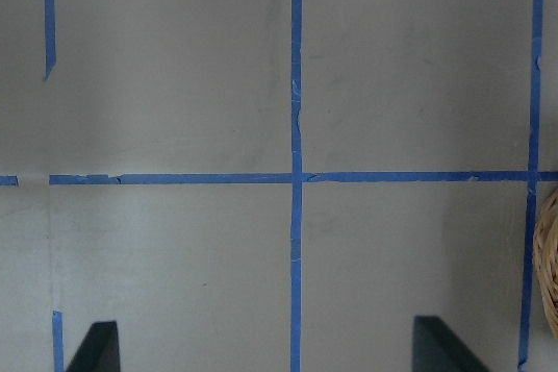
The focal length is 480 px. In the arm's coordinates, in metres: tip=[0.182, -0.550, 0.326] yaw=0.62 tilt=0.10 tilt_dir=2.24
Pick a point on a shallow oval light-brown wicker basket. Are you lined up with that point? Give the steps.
Shallow oval light-brown wicker basket: at (540, 241)
Going straight down, the gripper lands at: (242, 208)
Offset right in the image: about 0.292 m
Offset up in the image: about -0.037 m
Image right, in the arm's axes = (cos(yaw), sin(yaw)) = (cos(0.62), sin(0.62)) = (0.814, 0.581)
Image up, in the arm's axes = (-sin(yaw), cos(yaw)) = (-0.581, 0.814)
Move = offset right * image right + offset up * image up = 0.292 * (0.814, 0.581) + (-0.037) * (-0.581, 0.814) = (0.259, 0.140) m
New position = tip + move = (0.182, -0.550) + (0.259, 0.140) = (0.441, -0.410) m
Length of the move = sqrt(0.259^2 + 0.140^2) = 0.294 m
Lined up (within 0.02 m)? 0.294 >= 0.02, so no
